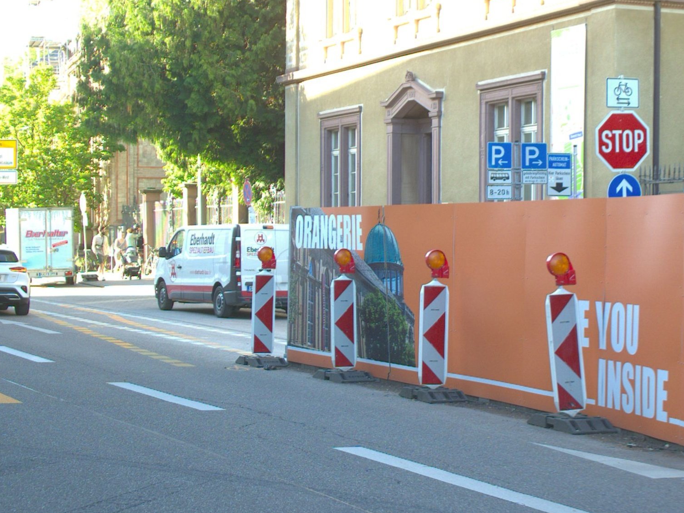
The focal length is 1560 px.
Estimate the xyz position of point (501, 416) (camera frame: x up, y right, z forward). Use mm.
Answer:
(-1440, 1453, 14188)

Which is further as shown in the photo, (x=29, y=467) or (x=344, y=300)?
(x=344, y=300)

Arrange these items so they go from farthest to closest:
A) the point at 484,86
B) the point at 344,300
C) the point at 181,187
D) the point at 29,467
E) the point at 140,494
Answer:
the point at 181,187 > the point at 484,86 > the point at 344,300 > the point at 29,467 > the point at 140,494

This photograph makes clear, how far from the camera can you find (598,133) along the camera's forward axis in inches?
1092

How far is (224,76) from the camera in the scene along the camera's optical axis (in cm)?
4186

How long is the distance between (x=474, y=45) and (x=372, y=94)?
5510 mm

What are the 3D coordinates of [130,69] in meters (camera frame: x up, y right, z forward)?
(4.91, -5.56, 41.23)

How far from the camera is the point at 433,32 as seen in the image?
34.2 metres

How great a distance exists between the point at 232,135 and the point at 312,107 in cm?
425

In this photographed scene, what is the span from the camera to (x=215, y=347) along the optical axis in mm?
23016

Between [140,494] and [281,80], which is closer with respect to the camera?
[140,494]

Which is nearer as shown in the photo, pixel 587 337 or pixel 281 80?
pixel 587 337

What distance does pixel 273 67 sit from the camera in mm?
42882

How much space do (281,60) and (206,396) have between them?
28.3 meters

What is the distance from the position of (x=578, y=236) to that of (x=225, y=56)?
29261 millimetres

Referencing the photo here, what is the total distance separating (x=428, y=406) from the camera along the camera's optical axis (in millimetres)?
15144

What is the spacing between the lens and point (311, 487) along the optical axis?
9.58 meters

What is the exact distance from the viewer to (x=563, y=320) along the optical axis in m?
13.5

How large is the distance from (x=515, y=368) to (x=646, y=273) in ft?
8.88

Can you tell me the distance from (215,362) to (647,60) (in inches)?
421

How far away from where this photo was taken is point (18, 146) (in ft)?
192

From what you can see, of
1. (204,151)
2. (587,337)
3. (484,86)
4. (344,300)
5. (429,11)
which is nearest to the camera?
(587,337)

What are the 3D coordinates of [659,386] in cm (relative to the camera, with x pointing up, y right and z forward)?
(-105, 258, 1269)
